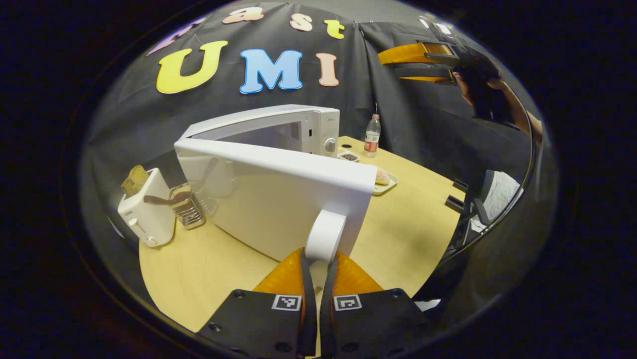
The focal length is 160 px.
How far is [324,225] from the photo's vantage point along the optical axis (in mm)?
115

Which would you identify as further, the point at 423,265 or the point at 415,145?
the point at 415,145

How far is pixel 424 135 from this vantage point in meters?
0.945

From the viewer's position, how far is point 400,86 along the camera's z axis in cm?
82.5

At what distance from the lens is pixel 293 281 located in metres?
0.083

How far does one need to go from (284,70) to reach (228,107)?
378 millimetres

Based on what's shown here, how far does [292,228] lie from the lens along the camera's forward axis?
0.540ft

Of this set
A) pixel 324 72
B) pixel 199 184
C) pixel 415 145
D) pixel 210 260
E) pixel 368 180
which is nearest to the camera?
pixel 368 180

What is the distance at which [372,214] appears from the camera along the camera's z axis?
43.7cm

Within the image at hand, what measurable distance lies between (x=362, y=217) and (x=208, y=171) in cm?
19.3

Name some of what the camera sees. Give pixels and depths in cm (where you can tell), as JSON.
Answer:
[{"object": "white microwave", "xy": [303, 130], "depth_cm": 43.4}, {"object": "small wire rack", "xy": [189, 210]}, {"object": "white toaster", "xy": [147, 212]}, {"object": "plastic bottle", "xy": [371, 134], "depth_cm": 66.7}, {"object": "small plate", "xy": [390, 186], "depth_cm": 53.0}, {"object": "small dish", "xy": [349, 156], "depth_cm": 72.6}]

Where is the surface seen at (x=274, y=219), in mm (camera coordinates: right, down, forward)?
(-49, 48, 170)

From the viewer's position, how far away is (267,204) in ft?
0.515

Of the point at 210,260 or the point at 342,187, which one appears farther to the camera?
the point at 210,260

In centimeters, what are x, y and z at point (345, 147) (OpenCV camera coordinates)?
(15.1, -21.5, 85.0)

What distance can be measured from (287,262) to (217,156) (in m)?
0.140

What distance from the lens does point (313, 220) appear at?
141mm

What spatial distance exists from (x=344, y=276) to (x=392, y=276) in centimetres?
27.9
